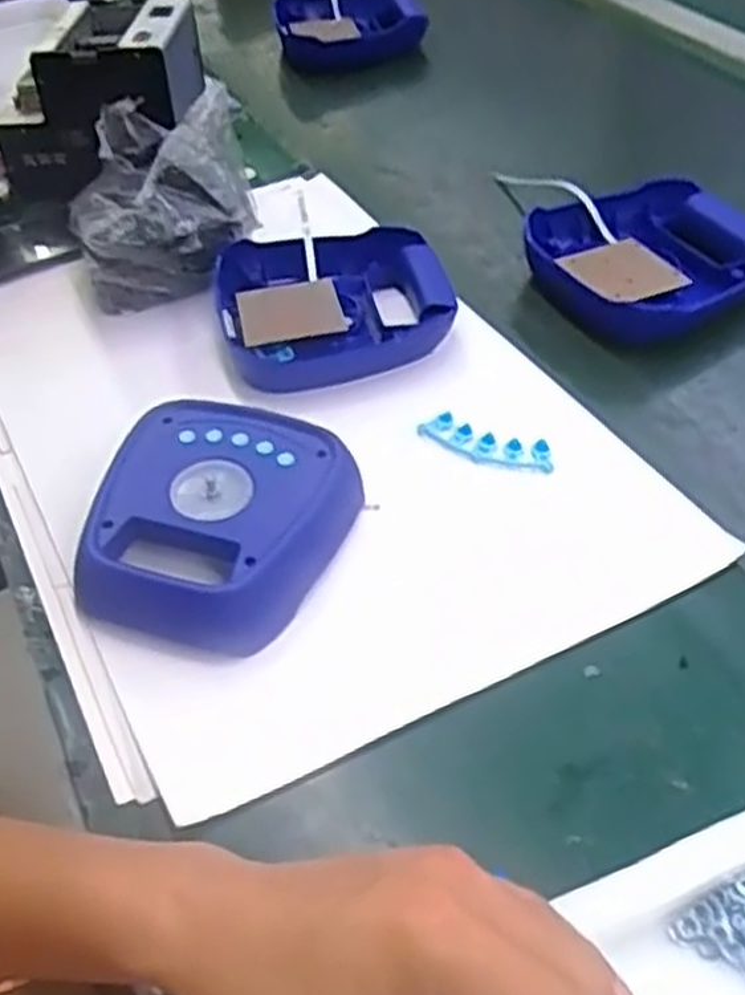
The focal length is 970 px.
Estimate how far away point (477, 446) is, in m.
0.660
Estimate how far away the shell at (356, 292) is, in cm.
77.0
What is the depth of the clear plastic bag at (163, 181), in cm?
81.8
